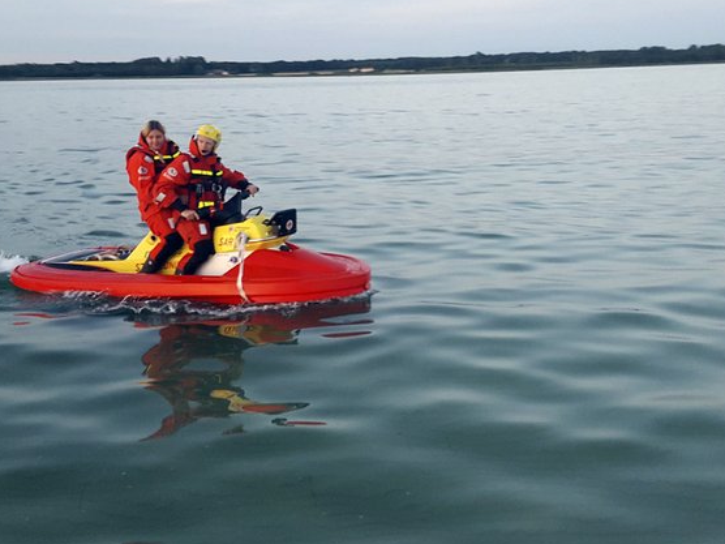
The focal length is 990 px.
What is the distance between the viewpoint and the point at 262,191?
20017 mm

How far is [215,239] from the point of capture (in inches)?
419

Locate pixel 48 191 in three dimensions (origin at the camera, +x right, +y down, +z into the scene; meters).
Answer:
(-6.35, -1.64, 20.19)

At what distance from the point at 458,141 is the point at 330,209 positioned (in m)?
13.0

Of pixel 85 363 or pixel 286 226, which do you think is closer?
pixel 85 363

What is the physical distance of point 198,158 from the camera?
1040 centimetres

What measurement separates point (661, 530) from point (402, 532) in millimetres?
1343

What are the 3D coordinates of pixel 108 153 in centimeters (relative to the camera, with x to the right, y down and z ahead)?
(-718, -337, 2818)

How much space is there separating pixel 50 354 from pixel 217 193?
114 inches

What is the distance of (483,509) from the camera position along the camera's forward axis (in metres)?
5.44

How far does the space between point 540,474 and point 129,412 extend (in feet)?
9.76

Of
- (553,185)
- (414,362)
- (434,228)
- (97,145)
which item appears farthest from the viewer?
(97,145)

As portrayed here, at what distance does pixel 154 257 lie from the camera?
35.5 feet

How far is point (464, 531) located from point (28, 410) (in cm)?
358

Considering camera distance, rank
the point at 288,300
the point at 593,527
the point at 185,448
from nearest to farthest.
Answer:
the point at 593,527 < the point at 185,448 < the point at 288,300

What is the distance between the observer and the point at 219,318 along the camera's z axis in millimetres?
9788

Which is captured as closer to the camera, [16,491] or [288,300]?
[16,491]

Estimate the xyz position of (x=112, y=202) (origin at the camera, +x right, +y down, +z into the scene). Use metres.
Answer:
(-4.65, -1.29, 18.54)

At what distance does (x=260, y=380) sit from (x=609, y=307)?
376 cm

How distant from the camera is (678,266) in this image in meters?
11.4

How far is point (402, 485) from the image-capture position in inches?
227

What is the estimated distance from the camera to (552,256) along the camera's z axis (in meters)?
12.4

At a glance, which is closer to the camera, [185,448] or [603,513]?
[603,513]
